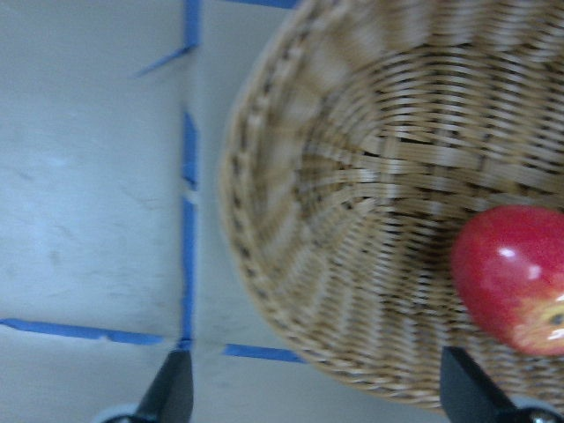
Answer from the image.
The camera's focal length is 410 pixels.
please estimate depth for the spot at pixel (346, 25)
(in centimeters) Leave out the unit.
18.6
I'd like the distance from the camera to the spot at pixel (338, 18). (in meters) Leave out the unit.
0.177
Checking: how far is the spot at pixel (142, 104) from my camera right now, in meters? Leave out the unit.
0.253
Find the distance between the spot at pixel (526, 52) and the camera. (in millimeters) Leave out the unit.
231
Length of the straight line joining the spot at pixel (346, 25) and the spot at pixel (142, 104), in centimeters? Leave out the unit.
13.6
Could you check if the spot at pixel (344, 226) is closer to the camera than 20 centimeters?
no
